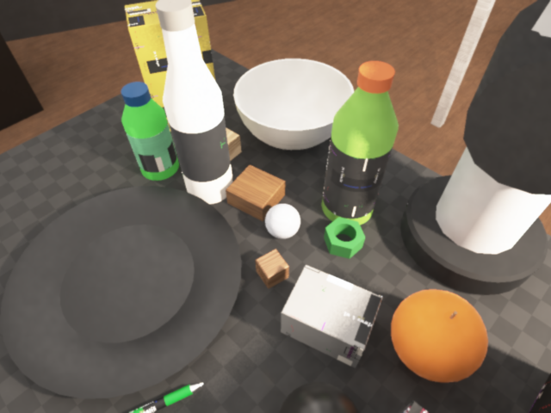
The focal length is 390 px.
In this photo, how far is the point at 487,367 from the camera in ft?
1.199

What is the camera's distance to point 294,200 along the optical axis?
49.2cm

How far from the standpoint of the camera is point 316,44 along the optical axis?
7.628 ft

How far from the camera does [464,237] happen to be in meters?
0.396

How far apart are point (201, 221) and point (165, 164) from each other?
0.100 meters

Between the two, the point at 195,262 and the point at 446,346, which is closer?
the point at 446,346

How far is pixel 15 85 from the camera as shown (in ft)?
5.870

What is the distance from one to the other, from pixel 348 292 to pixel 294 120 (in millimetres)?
306

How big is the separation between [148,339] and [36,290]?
13.6 centimetres

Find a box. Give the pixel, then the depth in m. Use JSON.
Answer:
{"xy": [330, 315], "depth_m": 0.347}

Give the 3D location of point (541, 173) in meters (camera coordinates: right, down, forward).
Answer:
(0.194, -0.024, 0.290)

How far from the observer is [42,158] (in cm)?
54.2

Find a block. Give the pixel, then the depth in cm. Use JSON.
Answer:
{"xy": [272, 268], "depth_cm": 40.2}

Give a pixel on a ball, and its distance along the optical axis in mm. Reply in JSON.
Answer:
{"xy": [282, 221], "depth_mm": 427}

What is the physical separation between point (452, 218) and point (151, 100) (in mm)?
353

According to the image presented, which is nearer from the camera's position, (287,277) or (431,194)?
(287,277)

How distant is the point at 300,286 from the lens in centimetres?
36.4

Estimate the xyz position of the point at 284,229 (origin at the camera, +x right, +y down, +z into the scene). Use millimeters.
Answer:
(10, 25, 429)

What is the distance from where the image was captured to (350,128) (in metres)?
0.366

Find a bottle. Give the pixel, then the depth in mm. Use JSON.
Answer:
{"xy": [148, 132], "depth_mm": 454}
